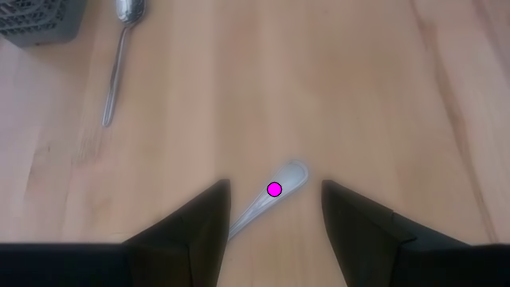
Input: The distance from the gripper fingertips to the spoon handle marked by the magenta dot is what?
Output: 9.5 cm
